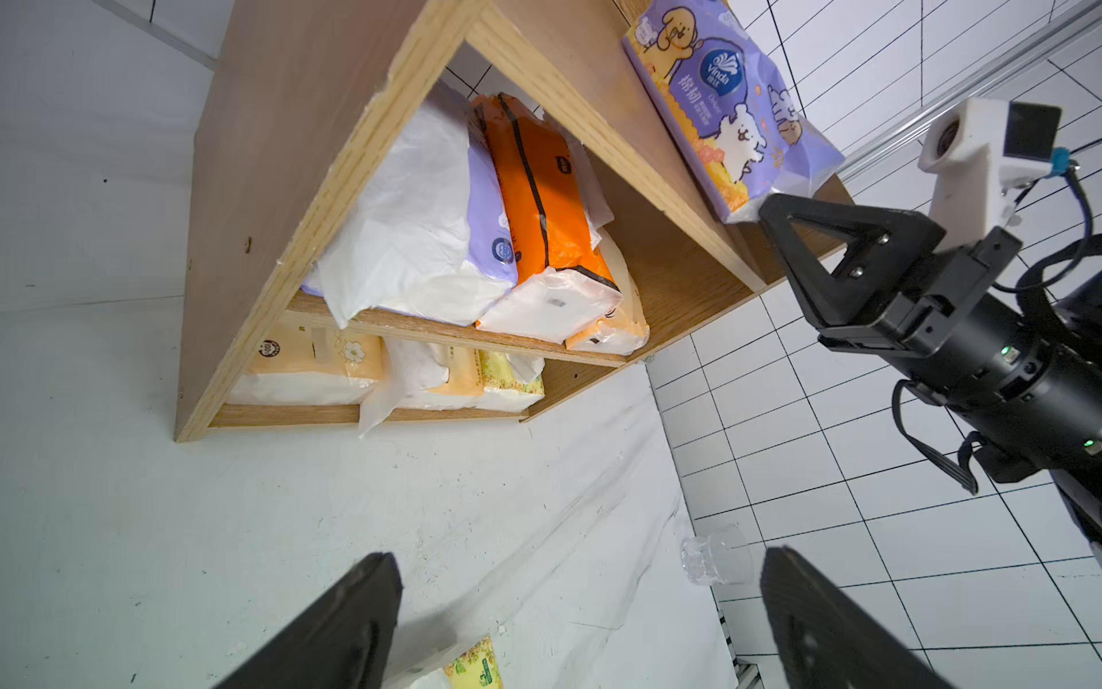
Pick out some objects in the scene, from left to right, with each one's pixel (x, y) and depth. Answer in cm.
wooden shelf: [229, 415], 26.5 cm
yellow tissue pack: [295, 364], 26.1 cm
wooden shelf: [303, 309], 18.2 cm
yellow tissue pack: [464, 384], 36.8 cm
yellow tissue pack: [502, 391], 40.9 cm
yellow tissue pack: [624, 329], 34.0 cm
clear plastic cup: [724, 556], 65.8 cm
purple tissue pack: [728, 108], 21.6 cm

